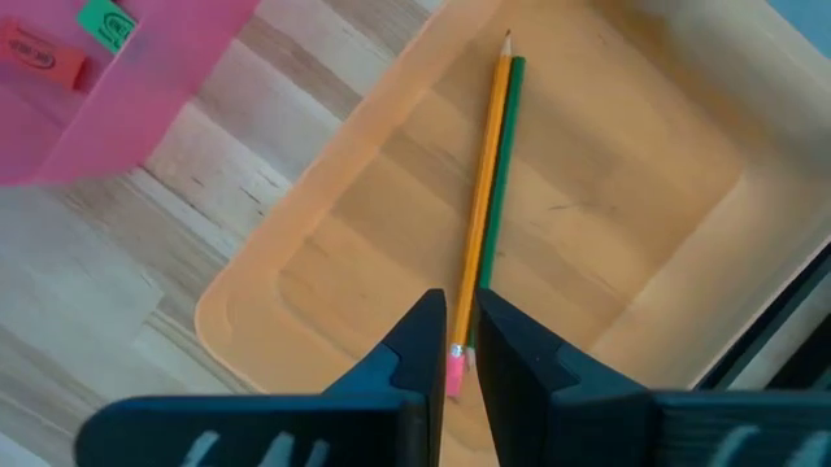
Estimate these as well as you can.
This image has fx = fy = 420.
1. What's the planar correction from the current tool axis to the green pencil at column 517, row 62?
You'd move 1.6 inches right and 2.5 inches up.
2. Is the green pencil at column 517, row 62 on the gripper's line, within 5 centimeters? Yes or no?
No.
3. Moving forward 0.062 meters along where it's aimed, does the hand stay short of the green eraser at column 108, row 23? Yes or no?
Yes.
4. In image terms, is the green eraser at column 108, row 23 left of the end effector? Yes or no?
Yes.
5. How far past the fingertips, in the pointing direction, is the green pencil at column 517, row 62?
The green pencil at column 517, row 62: 5.8 inches.
